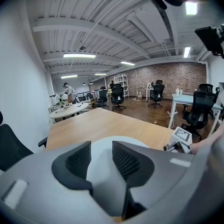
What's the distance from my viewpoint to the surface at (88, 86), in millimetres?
~4988 millimetres
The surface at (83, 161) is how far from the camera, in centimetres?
~7.5 centimetres
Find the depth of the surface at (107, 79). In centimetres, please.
~525.2 centimetres
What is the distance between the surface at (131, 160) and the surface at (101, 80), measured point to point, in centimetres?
~585.7 centimetres
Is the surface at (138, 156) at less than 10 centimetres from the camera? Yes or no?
yes
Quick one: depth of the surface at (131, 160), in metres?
~0.067 metres
